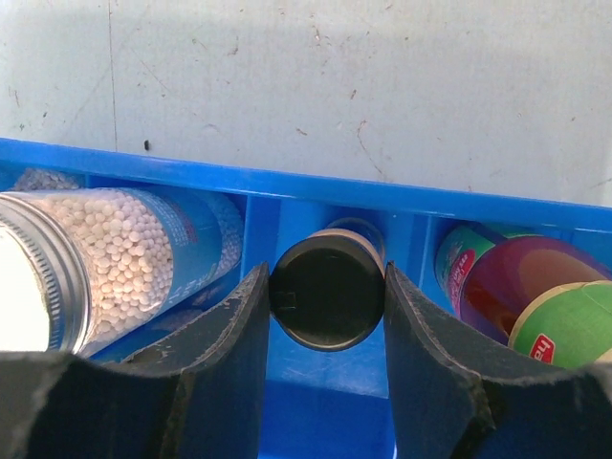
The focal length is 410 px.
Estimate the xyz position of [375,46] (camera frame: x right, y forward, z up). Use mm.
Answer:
(39, 230, 104)

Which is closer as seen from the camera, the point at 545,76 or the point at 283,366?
the point at 545,76

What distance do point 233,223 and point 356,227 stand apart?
0.237 feet

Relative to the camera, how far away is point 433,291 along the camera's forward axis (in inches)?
9.26

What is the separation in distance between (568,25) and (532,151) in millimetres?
69

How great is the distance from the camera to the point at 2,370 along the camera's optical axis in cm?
3.6

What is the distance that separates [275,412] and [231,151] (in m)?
0.168

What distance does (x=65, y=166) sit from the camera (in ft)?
0.592

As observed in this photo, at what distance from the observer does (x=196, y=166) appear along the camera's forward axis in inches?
6.65

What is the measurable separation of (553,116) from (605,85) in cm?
3.1

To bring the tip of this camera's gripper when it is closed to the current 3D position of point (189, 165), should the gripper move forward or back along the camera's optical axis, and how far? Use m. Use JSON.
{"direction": "forward", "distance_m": 0.020}

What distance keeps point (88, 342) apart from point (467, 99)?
0.212 m

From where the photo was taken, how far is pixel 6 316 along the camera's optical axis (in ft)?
0.364

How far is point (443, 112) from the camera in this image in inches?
8.99

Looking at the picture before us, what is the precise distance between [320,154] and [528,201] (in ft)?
0.412

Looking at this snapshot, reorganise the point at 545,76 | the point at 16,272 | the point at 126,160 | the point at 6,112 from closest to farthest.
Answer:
1. the point at 16,272
2. the point at 126,160
3. the point at 545,76
4. the point at 6,112

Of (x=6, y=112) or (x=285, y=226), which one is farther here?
(x=6, y=112)

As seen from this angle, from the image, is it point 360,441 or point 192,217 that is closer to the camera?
point 192,217

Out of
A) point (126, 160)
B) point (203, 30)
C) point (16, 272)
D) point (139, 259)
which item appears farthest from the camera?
point (203, 30)

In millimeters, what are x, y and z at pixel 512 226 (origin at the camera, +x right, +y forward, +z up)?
(85, 165, 1)

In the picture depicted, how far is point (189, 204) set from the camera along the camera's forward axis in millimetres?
200

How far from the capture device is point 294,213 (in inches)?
9.72

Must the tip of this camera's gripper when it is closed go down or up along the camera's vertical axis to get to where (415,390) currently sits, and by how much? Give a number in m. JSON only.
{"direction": "down", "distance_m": 0.019}

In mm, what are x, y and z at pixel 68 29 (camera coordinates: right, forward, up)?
(-146, 263, 124)

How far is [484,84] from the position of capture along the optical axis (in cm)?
22.2

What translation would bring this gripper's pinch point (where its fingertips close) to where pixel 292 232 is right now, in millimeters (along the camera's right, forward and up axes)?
(-16, 100, 15)

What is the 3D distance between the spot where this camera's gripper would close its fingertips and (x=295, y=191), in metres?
0.037
